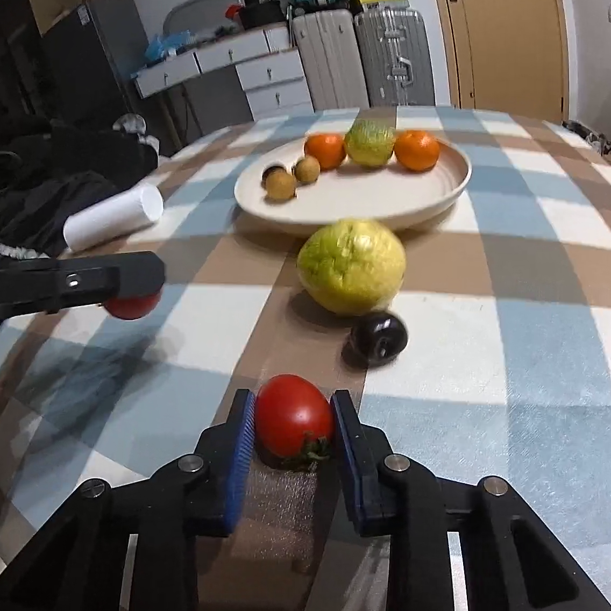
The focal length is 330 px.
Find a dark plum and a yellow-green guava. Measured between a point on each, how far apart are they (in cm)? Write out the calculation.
Dark plum: at (378, 339), depth ≈ 14.1 cm
Yellow-green guava: at (350, 265), depth ≈ 14.8 cm
Gap in the image plane ≈ 3.5 cm
Depth gap = 14.8 − 14.1 = 0.7 cm
Distance = √(gap in the image plane² + depth gap²) = √(3.5² + 0.7²) = 3.6 cm
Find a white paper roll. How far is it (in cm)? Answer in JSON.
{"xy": [113, 218], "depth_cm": 31.9}
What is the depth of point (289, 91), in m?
1.56
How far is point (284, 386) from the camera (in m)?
0.12
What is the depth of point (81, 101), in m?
1.61
